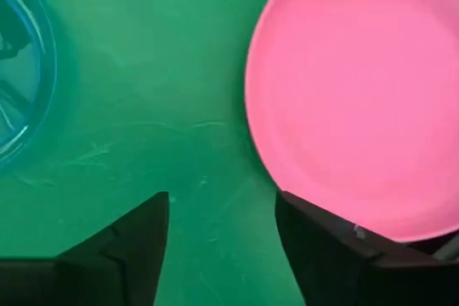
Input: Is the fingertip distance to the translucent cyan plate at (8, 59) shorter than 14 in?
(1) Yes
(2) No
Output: 1
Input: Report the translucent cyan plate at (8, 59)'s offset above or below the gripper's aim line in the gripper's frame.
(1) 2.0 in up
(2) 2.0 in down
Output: 1
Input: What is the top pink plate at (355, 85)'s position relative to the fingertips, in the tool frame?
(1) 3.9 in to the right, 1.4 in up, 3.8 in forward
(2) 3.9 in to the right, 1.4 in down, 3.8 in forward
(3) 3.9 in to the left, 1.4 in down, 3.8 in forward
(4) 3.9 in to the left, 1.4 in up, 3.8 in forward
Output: 1
